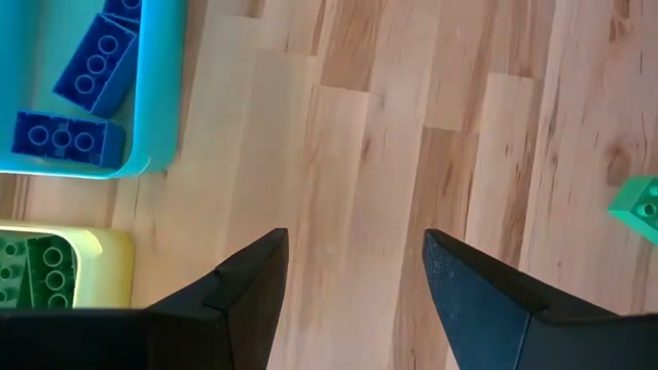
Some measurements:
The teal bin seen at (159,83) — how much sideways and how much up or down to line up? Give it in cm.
12.0 cm left; 4.6 cm up.
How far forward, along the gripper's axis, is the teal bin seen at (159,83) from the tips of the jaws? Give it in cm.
~12.4 cm.
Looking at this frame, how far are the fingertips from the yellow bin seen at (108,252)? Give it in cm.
~18.4 cm.
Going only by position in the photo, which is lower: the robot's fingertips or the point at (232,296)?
The point at (232,296).
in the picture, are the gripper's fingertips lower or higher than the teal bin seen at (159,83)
Lower.
